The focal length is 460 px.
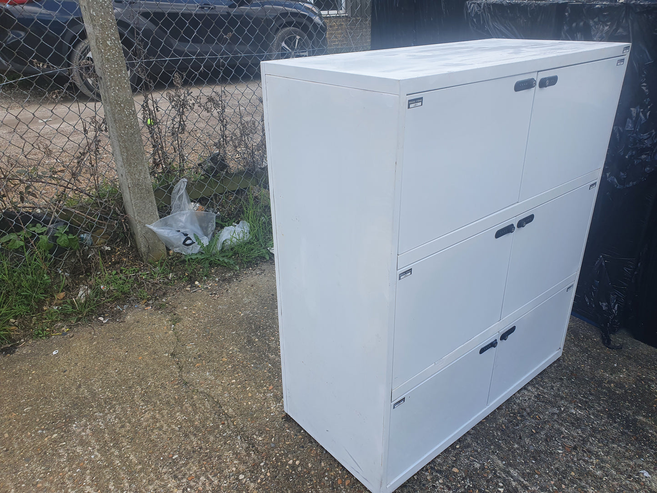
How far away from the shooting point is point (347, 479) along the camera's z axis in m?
1.80

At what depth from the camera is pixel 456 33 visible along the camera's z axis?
9.88 ft

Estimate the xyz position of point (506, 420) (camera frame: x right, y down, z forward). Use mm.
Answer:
(805, 789, 2066)

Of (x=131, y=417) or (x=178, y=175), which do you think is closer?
(x=131, y=417)

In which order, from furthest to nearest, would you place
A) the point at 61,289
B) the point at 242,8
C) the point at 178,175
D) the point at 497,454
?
the point at 242,8 > the point at 178,175 > the point at 61,289 > the point at 497,454

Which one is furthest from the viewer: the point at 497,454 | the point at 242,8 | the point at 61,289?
the point at 242,8

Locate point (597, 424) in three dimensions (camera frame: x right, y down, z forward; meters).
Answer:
(1.20, 0.79, 2.03)

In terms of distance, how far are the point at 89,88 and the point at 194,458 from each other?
236 cm

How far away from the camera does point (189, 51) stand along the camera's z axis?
431 centimetres

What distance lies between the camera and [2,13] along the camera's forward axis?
3.54m

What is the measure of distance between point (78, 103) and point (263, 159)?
52.1 inches

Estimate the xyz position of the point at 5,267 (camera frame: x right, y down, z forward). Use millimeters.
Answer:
(-1848, 121, 2613)

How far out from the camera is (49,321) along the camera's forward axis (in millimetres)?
2609

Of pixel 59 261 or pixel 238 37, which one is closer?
pixel 59 261

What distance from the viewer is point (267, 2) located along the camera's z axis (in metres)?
3.83

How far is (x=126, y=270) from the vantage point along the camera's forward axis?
293cm

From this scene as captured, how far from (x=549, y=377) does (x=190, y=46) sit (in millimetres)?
4031

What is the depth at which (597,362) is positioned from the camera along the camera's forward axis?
7.84 ft

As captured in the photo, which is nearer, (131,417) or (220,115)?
(131,417)

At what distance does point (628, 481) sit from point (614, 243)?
1.21 metres

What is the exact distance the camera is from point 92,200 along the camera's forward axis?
2.94 meters

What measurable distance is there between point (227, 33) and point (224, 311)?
2755mm

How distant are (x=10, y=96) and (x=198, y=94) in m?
1.34
